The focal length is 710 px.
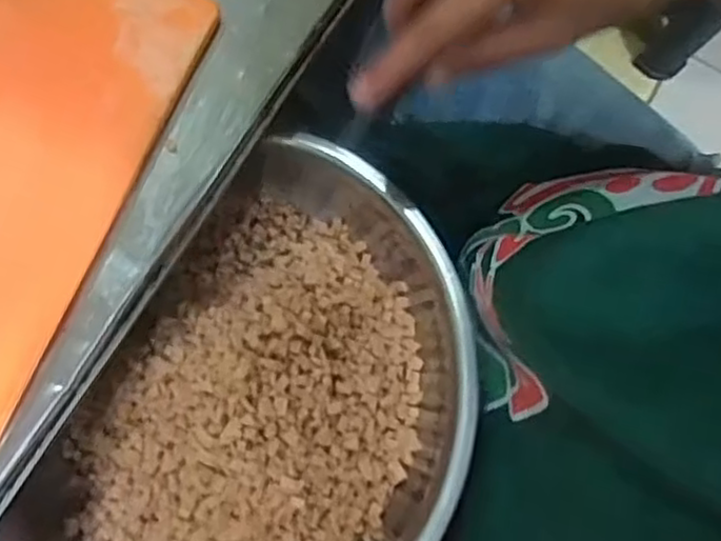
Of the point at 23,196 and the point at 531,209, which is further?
the point at 531,209

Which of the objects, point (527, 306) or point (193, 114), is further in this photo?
point (193, 114)

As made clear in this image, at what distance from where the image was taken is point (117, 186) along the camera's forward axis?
32.9cm

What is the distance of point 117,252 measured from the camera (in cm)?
33.2

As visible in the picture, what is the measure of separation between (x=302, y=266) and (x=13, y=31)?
201mm

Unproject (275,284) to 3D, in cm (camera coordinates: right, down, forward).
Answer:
(-4.9, 0.6, 40.2)

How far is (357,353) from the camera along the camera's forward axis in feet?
1.338

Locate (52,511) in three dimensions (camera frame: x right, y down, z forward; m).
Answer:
(-0.172, 0.130, 0.405)

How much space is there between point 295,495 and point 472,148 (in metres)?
0.229

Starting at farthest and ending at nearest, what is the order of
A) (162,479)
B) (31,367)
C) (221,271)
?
(221,271)
(162,479)
(31,367)

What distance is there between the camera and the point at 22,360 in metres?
0.318

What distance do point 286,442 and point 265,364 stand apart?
0.040m

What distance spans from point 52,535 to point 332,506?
0.506 ft

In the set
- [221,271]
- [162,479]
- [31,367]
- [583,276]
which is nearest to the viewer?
[583,276]

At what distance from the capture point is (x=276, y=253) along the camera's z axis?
42.5cm

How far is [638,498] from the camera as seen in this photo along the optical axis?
0.780 ft

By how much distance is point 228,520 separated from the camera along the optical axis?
0.370m

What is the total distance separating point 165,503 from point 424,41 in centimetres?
25.6

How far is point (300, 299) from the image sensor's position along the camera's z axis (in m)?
0.400

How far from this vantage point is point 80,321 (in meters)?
0.328

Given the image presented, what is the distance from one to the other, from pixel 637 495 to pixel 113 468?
259 millimetres

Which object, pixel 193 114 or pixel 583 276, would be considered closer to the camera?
pixel 583 276

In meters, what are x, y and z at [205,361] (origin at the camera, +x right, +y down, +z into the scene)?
(-0.081, 0.044, 0.369)
